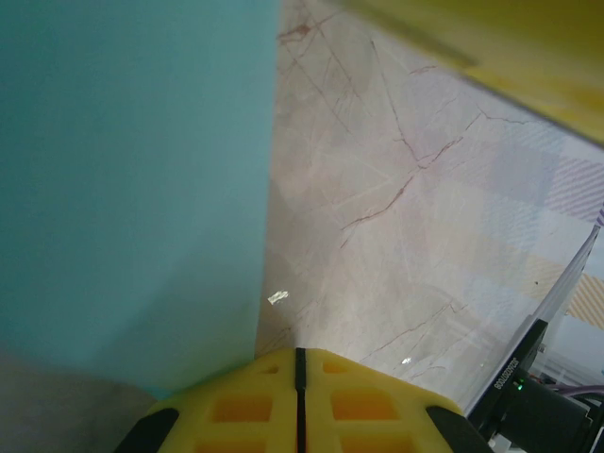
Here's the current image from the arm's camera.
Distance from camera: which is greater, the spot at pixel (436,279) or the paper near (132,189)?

The spot at pixel (436,279).

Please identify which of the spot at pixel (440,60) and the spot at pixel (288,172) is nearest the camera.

The spot at pixel (288,172).

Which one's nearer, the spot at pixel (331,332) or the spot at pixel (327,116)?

The spot at pixel (327,116).

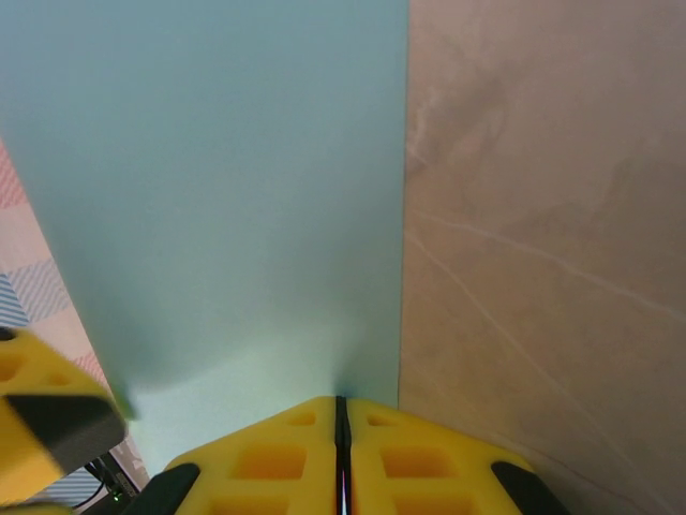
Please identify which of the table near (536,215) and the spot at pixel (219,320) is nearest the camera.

The table near (536,215).

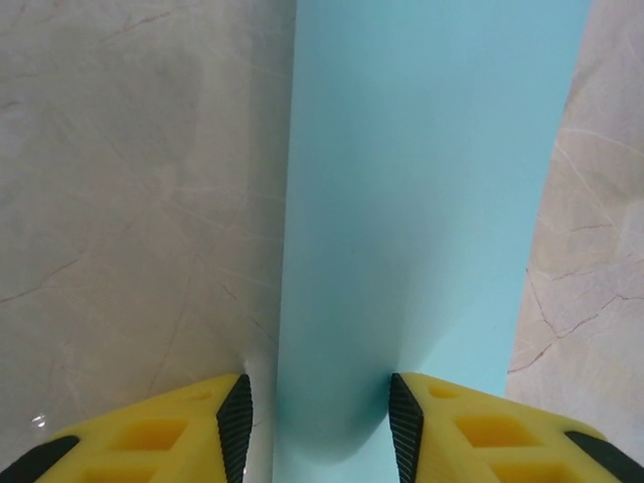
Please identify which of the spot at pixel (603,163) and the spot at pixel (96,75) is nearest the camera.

The spot at pixel (96,75).

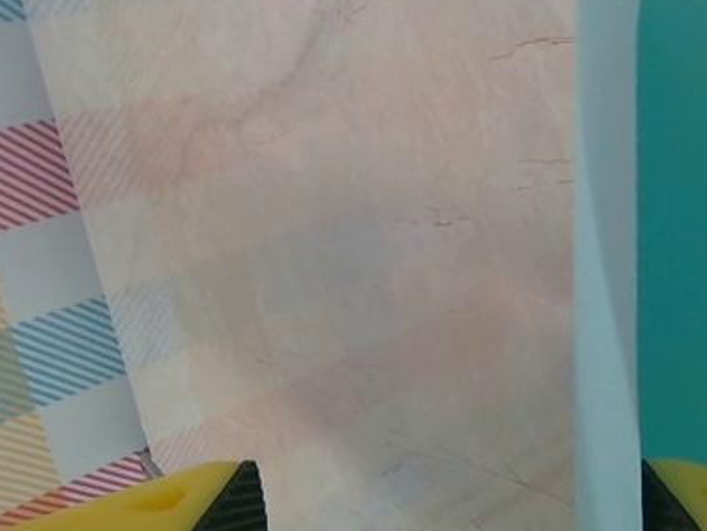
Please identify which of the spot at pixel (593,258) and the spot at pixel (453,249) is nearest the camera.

The spot at pixel (593,258).

